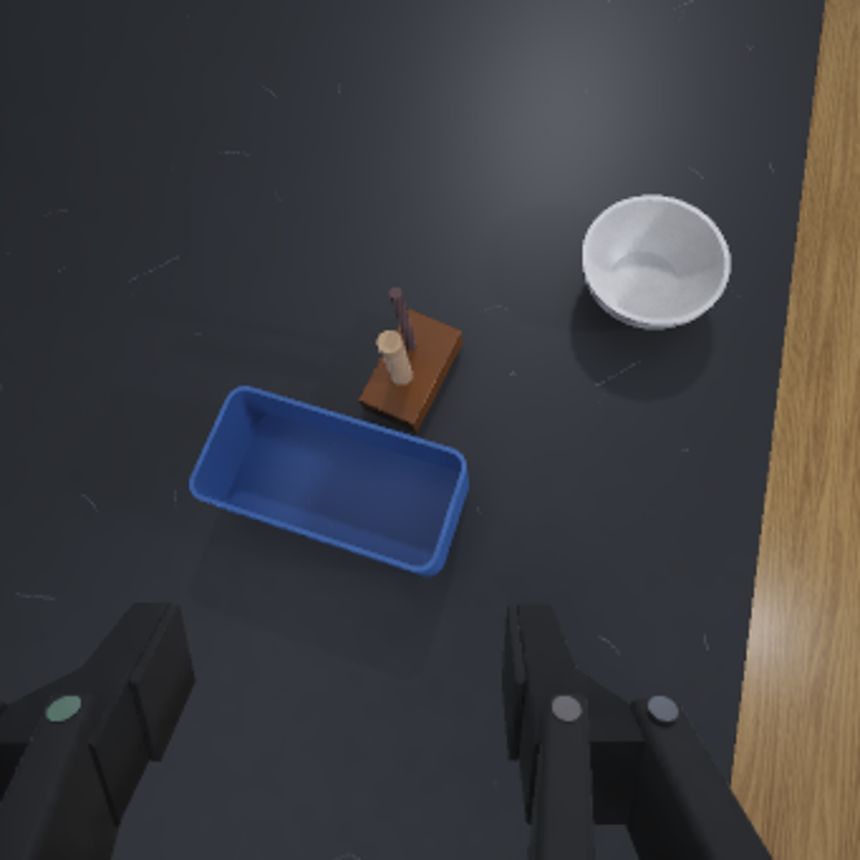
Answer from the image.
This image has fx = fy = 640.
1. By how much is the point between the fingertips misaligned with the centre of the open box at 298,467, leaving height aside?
8.7 cm
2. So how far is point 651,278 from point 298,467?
23.8 cm
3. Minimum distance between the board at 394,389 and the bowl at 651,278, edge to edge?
7.7 cm
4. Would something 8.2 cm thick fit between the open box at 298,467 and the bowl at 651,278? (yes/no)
yes
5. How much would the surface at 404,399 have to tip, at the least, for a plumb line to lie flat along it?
89 degrees
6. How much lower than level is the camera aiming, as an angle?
74 degrees
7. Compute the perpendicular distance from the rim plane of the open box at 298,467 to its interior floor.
4.3 cm
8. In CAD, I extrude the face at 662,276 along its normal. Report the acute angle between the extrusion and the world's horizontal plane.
89 degrees
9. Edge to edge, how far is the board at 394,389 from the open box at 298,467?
1.2 cm
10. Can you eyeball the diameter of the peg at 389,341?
1.2 cm
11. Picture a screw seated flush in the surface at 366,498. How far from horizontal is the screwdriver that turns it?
90 degrees
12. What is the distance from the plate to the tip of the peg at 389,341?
4.7 cm
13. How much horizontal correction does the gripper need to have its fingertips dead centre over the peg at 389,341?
13.4 cm
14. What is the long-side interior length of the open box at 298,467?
12.6 cm
